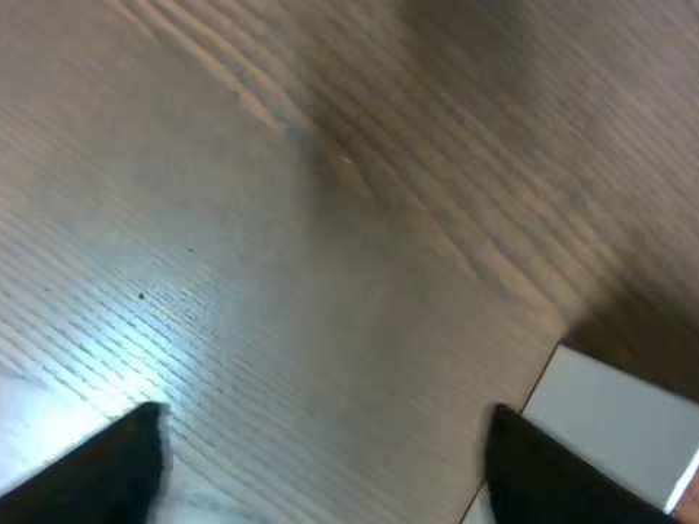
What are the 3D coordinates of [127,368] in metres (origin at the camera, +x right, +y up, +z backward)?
(-0.119, -0.057, -0.244)

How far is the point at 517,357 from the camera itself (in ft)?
0.93

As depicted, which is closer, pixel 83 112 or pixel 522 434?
pixel 522 434

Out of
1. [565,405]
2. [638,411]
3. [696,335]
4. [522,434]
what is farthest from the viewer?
[696,335]

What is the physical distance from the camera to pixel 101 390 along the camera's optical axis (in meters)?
0.24

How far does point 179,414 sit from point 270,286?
0.09 metres

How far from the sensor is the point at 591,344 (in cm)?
29.3

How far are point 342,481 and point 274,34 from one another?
24.9 centimetres

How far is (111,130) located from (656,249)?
316mm

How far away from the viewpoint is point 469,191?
0.27 m

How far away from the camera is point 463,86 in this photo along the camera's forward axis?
0.26 metres

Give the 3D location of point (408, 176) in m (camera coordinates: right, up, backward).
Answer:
(0.032, 0.047, -0.262)

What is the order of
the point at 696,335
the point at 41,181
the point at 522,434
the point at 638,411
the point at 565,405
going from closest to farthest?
the point at 522,434, the point at 41,181, the point at 638,411, the point at 565,405, the point at 696,335

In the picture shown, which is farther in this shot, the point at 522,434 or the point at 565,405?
the point at 565,405

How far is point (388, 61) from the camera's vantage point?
0.25 meters

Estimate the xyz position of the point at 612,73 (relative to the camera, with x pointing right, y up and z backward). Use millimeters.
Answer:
(149, 107, -278)

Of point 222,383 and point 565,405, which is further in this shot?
point 565,405

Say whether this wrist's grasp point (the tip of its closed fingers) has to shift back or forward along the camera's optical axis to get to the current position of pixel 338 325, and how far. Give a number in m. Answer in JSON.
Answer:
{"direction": "forward", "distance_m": 0.168}

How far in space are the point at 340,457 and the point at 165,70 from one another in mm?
230

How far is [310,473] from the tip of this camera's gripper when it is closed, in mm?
194

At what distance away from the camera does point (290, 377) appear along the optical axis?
10.26 inches

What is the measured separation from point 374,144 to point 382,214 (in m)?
0.04

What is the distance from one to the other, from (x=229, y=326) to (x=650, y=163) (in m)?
0.26

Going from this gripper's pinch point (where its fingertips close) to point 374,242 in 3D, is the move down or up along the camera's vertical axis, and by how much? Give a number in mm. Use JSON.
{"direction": "up", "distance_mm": 45}

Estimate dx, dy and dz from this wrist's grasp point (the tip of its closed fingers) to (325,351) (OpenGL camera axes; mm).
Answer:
(-6, -16, -168)

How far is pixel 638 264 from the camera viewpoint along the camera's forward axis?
293mm

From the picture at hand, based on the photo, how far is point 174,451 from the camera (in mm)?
253
